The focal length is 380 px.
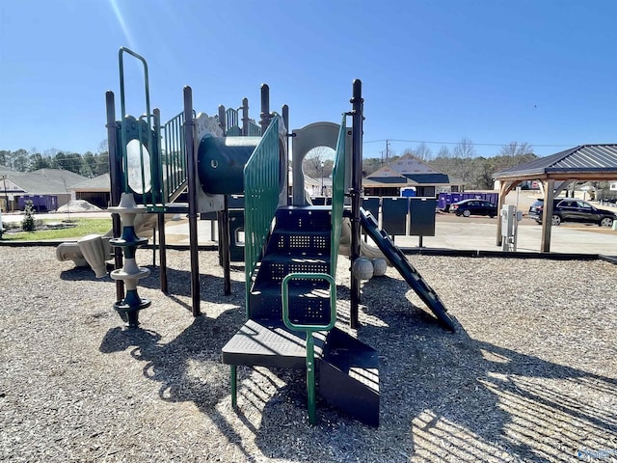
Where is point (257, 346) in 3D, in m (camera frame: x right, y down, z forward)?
(-0.39, 0.88, 2.87)

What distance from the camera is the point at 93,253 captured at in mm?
7289

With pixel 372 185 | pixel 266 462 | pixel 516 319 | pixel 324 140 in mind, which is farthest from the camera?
pixel 372 185

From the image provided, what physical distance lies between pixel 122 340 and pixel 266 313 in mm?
1998

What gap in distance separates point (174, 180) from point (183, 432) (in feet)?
11.9

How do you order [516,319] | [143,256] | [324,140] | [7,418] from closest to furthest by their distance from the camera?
1. [7,418]
2. [516,319]
3. [324,140]
4. [143,256]

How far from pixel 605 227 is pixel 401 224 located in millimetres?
15126

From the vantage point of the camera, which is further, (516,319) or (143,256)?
(143,256)

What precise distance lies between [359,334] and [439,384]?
4.45ft

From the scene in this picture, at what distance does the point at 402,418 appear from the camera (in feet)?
9.23

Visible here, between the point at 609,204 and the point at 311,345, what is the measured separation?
161 feet

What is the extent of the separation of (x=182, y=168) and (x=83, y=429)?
3.73m

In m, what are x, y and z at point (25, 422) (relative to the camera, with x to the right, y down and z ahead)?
(-2.08, 1.40, 2.76)

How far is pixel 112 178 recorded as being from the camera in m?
5.13

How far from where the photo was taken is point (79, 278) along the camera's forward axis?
7.49 m

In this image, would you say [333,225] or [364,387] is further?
[333,225]

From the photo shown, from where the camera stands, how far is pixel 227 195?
6.00 meters

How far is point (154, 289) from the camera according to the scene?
22.1ft

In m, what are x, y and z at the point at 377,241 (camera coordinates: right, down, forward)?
(0.89, 0.13, 4.86)

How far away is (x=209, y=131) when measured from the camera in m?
5.62

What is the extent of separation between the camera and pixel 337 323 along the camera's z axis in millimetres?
4863

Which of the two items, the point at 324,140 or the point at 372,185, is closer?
the point at 324,140

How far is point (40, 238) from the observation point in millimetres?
14164
